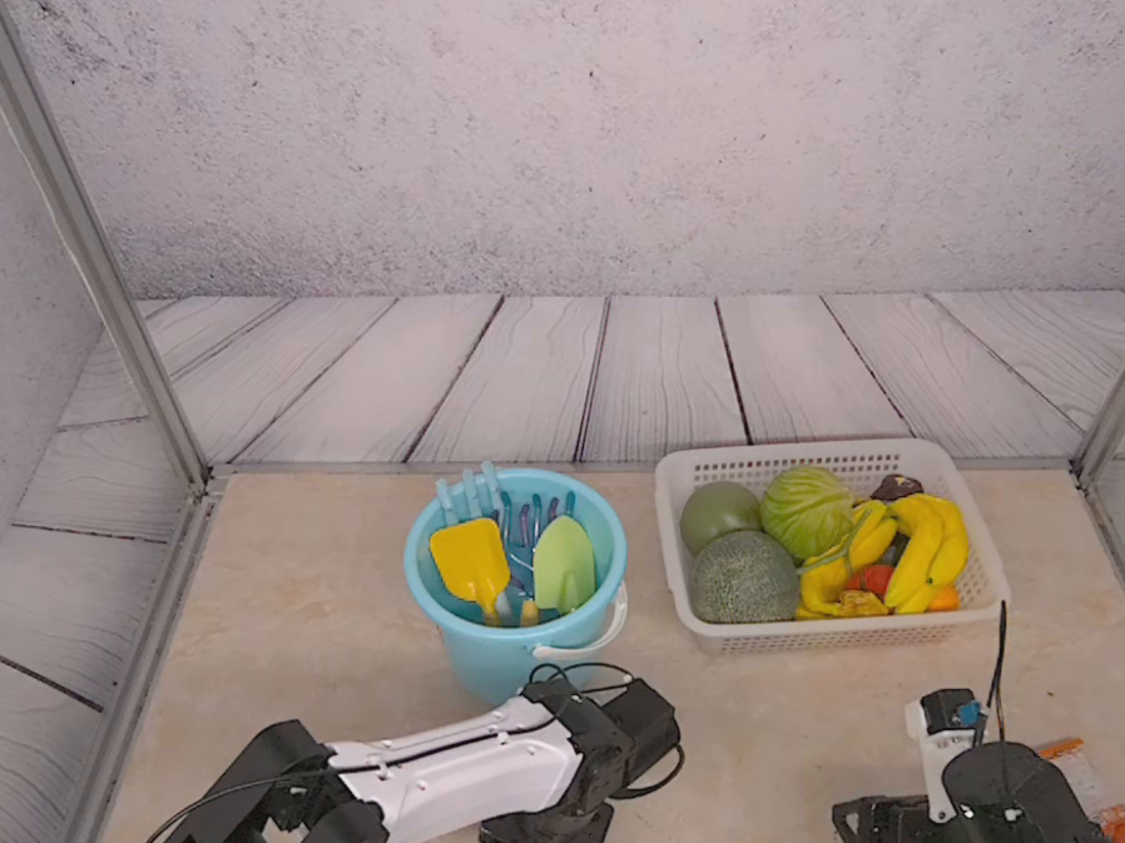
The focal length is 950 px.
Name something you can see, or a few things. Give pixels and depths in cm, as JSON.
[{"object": "yellow banana bunch", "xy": [935, 553], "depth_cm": 98.8}, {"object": "smooth green melon", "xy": [712, 509], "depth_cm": 109.0}, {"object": "white plastic basket", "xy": [933, 464], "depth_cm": 110.4}, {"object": "green cabbage", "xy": [807, 511], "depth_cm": 100.7}, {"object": "yellow bell pepper", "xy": [823, 581], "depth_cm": 104.4}, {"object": "netted green melon", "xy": [738, 575], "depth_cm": 97.3}]
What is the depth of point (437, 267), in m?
1.052
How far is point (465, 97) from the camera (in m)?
0.913
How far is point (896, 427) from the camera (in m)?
1.231
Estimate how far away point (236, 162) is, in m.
0.961
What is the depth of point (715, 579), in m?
0.976
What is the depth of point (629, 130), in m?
0.940
